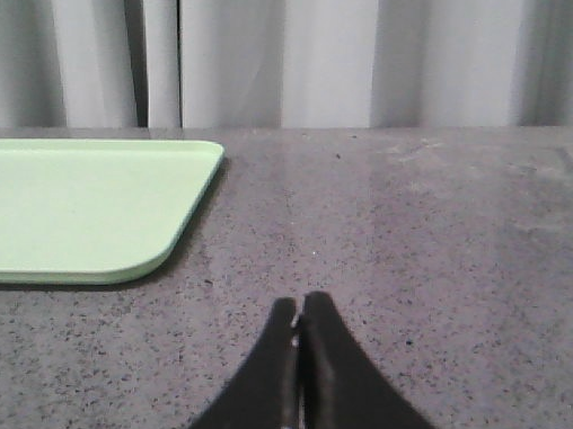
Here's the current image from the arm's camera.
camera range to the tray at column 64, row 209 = 17 inches
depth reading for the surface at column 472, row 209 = 17 inches
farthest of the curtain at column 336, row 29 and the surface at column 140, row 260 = The curtain at column 336, row 29
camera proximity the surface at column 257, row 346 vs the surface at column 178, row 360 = The surface at column 257, row 346
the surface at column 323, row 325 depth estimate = 4 inches
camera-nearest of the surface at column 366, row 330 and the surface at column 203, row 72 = The surface at column 366, row 330
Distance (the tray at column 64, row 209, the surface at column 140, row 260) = 5 inches
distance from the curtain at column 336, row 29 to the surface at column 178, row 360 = 18 inches
